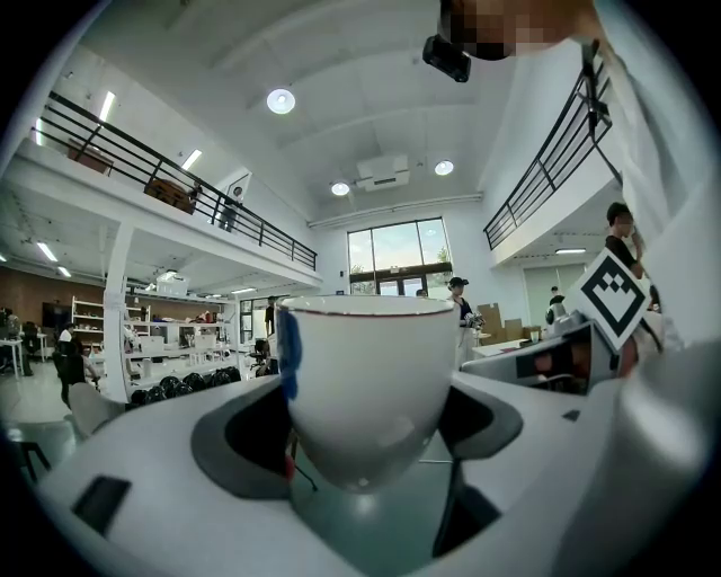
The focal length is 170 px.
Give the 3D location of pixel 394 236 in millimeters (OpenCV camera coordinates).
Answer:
(1218, -1966, 5909)

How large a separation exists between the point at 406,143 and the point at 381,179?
57.23 inches

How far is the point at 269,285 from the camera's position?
628.5cm

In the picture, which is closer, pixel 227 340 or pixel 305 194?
pixel 227 340

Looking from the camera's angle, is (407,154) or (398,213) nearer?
(407,154)

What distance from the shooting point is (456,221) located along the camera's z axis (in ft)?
16.97

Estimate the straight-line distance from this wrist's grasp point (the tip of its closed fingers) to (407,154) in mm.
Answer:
5462

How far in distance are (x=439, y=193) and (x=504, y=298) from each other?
4.09m

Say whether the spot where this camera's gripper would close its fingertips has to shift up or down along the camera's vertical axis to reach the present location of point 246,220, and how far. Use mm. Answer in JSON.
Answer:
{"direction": "up", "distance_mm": 1668}

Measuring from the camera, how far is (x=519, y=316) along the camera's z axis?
164.81 inches

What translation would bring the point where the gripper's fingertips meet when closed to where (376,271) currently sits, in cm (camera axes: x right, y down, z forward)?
(54.3, -73.7, 575.3)

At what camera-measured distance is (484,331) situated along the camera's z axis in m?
4.33

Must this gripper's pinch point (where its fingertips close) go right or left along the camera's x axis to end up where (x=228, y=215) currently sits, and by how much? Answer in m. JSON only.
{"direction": "left", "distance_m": 2.826}

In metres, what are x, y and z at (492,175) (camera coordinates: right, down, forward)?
(3.940, -3.459, 3.765)

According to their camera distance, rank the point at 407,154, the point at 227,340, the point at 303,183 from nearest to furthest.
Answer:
1. the point at 227,340
2. the point at 407,154
3. the point at 303,183

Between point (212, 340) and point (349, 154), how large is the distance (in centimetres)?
578.2

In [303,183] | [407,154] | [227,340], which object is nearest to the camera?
[227,340]

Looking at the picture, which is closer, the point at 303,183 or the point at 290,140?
the point at 290,140

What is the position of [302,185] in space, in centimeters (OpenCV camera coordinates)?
(-207.8, -375.7, 534.5)

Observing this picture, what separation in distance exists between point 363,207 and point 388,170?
6.184 feet

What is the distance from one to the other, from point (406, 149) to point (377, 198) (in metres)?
1.97

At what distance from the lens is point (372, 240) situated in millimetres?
6089

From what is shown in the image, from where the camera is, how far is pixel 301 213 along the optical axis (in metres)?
5.65

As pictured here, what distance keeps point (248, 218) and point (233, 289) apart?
126.63 inches

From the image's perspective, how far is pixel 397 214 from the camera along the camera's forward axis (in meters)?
5.91

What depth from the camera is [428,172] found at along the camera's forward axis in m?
4.89

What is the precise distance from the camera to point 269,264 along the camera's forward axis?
12.446 ft
